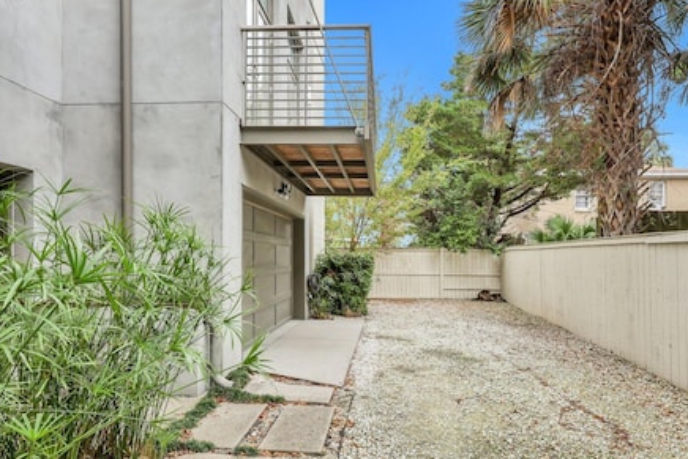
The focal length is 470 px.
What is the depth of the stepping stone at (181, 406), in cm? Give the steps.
Opposite edges: (163, 414), (203, 395)
Real size ≈ 40.2 cm
Size in the image = √((203 − 163)² + (414 − 395)²) = 44 px
Distance = focal length × real size / size in the image = 470 × 40.2 / 44 = 429.4 cm
